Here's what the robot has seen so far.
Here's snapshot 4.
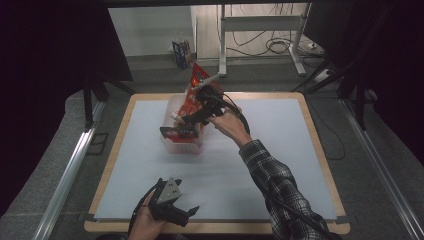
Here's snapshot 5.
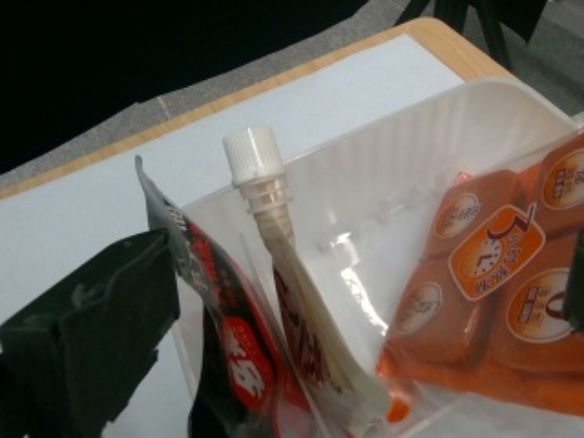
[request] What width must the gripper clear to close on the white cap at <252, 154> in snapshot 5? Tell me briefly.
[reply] 16 millimetres or so.
